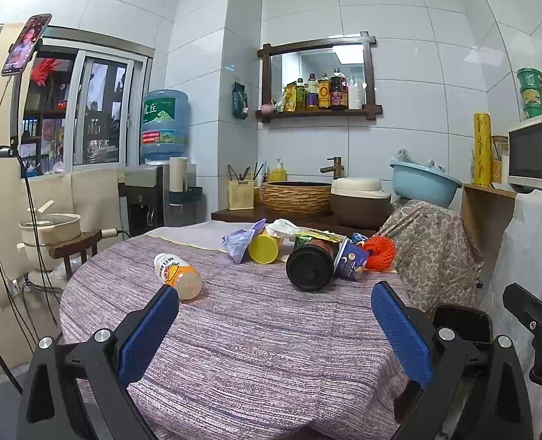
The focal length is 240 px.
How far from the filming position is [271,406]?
19.0 centimetres

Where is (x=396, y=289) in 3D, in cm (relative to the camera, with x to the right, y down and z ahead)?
(25.0, 14.0, 41.6)

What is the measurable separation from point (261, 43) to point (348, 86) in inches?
30.25

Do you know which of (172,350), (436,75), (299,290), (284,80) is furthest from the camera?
(284,80)

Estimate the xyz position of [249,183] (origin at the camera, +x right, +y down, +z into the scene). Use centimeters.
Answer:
(-11.7, -19.5, 128.2)

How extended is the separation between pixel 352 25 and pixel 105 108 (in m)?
1.615

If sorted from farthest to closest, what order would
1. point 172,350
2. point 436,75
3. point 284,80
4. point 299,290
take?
point 284,80, point 436,75, point 299,290, point 172,350

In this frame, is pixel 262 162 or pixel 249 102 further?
pixel 262 162

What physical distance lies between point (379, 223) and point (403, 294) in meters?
0.517

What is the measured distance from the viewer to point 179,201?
43.93 inches

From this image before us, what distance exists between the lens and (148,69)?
1179 millimetres

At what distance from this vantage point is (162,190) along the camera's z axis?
1.092 meters

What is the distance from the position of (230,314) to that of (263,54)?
1.629 m

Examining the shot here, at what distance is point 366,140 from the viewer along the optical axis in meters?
1.231

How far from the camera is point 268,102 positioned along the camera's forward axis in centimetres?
142.3

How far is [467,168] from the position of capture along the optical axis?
3.206ft

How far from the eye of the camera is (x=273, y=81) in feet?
4.632

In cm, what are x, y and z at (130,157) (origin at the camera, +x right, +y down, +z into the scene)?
(-87.0, -38.4, 125.8)

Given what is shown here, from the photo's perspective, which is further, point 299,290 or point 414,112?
point 414,112

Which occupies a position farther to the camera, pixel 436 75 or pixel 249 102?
pixel 249 102

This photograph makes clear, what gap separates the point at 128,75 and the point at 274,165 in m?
1.133

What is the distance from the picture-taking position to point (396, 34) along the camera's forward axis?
0.967 metres

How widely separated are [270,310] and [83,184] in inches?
47.36
